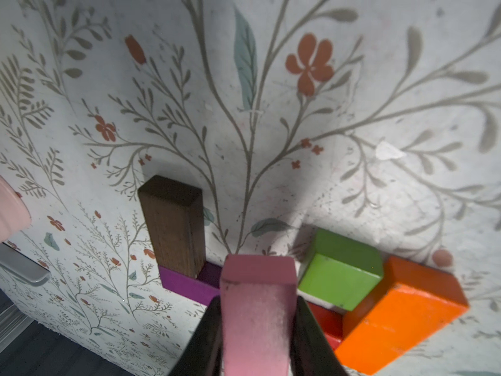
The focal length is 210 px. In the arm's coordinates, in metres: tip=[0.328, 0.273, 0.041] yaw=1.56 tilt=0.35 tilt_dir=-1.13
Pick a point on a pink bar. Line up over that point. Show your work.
Pink bar: at (258, 309)
Where the gripper would land: (263, 304)
Error right in the picture: about 0.001 m
Error up in the picture: about 0.017 m, after correcting for the viewing angle (in raw pixels, the point is below the landing spot)
Picture right, in the arm's axes = (cos(yaw), sin(yaw)) = (cos(1.56), sin(1.56)) = (0.011, 1.000)
Picture up, in the arm's axes = (-sin(yaw), cos(yaw)) = (-1.000, 0.011)
Move = error right * picture right + error up * picture up = 0.001 * (0.011, 1.000) + 0.017 * (-1.000, 0.011) = (-0.017, 0.001) m
Target = tip + move = (0.328, 0.273) + (-0.017, 0.001) = (0.311, 0.274) m
Length of the move = sqrt((-0.017)^2 + 0.001^2) = 0.017 m
Lined up already (within 0.02 m)? 0.017 < 0.02, so yes
